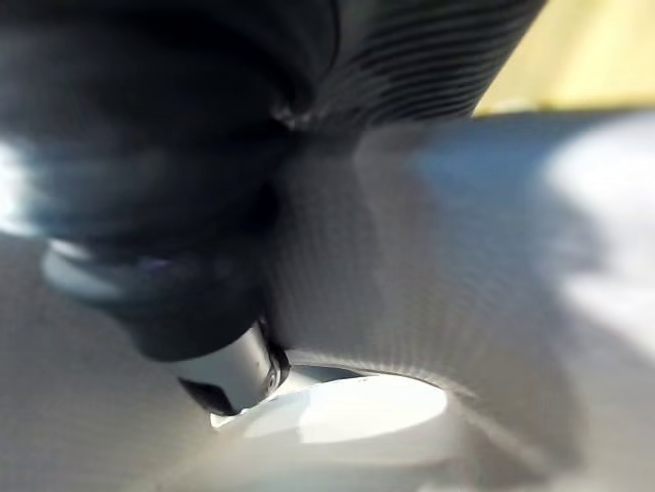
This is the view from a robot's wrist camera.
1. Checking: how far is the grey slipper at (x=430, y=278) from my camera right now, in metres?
~0.052 metres
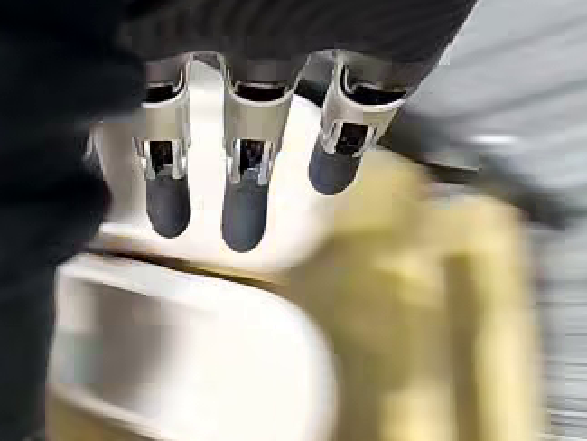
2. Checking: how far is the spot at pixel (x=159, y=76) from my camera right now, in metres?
~0.101 metres
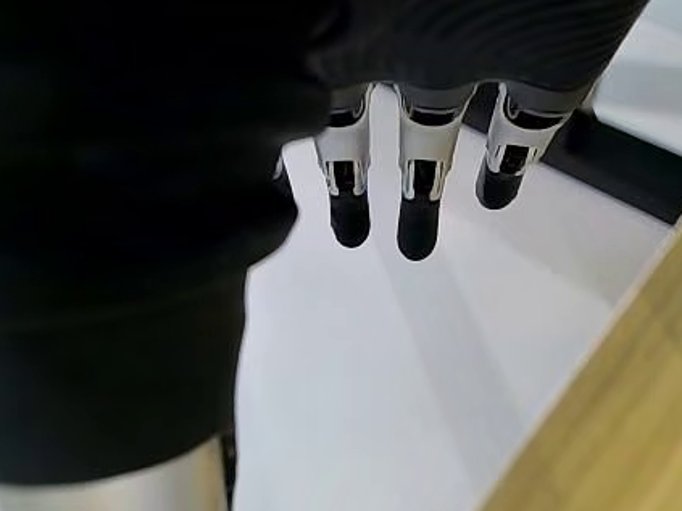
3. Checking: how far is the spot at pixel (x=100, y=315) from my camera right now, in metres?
~0.049 metres
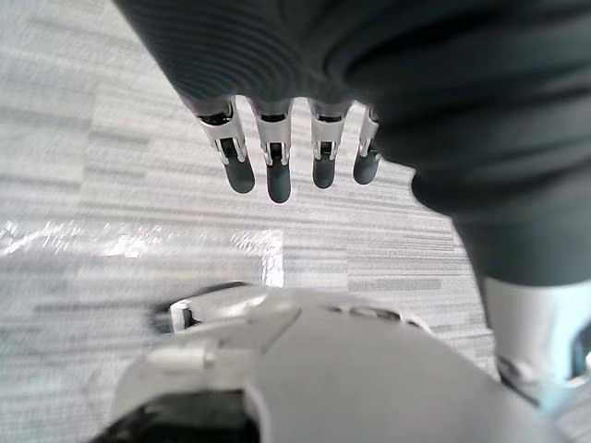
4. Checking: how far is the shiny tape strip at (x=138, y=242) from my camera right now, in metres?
~0.499 metres
